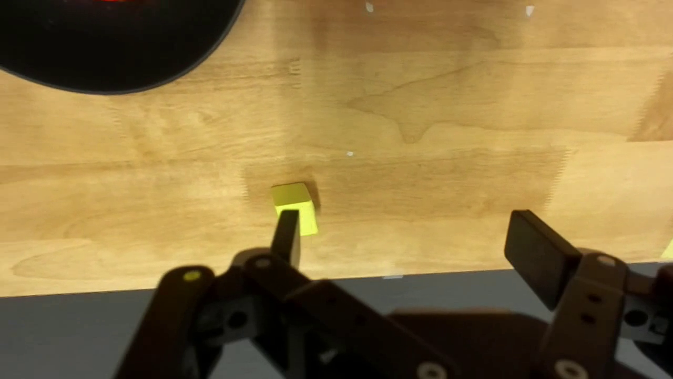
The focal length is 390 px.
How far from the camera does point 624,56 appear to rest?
276mm

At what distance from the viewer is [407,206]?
34.3 cm

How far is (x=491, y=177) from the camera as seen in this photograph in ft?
1.087

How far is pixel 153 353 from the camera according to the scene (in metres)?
0.079

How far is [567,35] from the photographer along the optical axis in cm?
26.4

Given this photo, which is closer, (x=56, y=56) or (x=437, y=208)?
(x=56, y=56)

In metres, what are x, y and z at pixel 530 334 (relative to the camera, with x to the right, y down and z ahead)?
(0.044, 0.032, 0.088)

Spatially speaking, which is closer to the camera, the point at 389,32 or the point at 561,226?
the point at 389,32

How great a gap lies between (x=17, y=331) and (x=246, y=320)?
0.450 m

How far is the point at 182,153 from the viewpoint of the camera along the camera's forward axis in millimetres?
297

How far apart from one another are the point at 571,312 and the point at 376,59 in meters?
0.215

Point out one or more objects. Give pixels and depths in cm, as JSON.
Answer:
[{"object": "yellow block", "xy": [294, 197], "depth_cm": 30.4}]

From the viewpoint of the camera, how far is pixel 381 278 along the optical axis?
0.407 metres

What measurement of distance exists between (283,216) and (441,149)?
20.1 cm

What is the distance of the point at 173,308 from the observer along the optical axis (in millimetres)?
93

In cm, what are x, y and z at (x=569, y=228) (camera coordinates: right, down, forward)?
(22.4, 3.5, 37.4)

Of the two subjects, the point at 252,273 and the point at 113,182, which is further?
the point at 113,182

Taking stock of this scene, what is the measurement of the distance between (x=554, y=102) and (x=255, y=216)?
0.844 ft
